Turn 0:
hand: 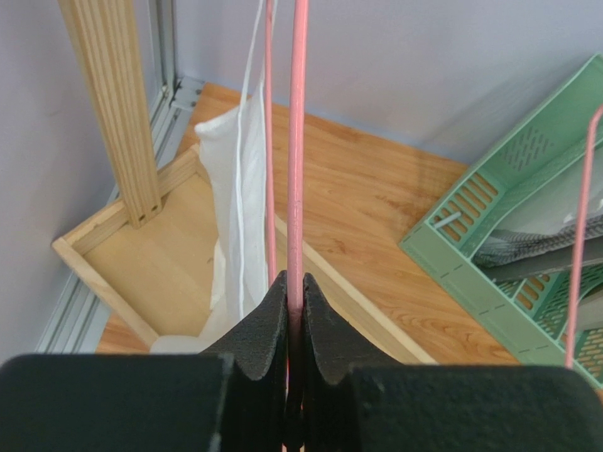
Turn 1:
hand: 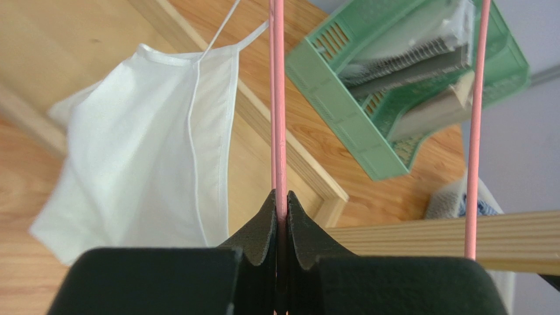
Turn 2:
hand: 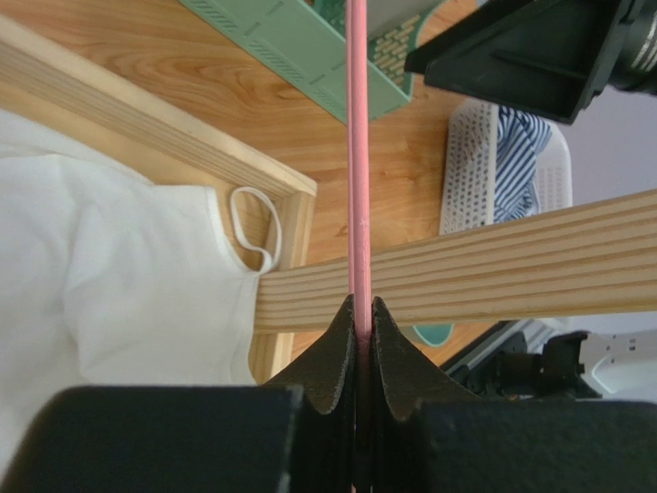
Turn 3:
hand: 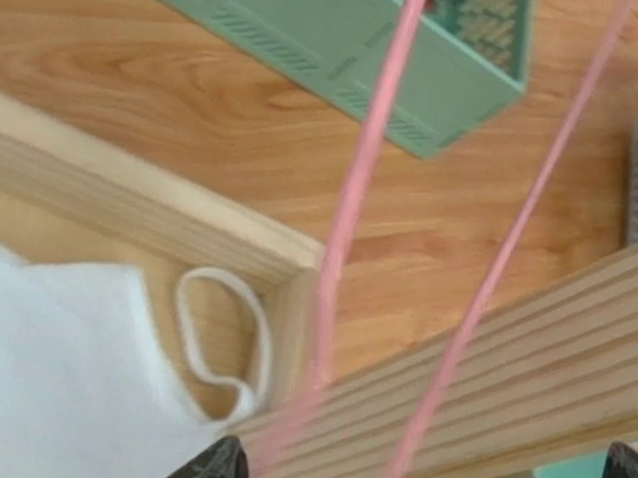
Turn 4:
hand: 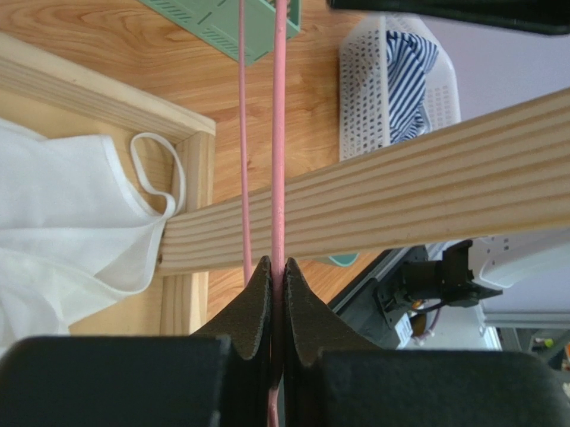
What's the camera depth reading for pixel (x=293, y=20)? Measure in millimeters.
419 mm
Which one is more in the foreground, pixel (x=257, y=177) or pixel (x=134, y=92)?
pixel (x=134, y=92)
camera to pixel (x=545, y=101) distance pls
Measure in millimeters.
137 mm
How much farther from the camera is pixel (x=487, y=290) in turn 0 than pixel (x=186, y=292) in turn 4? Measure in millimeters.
272 mm
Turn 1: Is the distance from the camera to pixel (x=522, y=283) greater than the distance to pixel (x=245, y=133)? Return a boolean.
true
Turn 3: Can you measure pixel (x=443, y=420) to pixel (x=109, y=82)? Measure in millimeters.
282 mm
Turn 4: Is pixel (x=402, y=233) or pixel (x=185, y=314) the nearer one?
pixel (x=402, y=233)
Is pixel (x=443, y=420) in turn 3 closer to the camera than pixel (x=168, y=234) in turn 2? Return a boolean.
true
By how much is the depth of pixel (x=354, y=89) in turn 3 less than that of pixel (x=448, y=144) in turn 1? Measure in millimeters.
342 mm
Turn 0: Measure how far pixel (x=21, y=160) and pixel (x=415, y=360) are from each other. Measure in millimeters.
509 mm
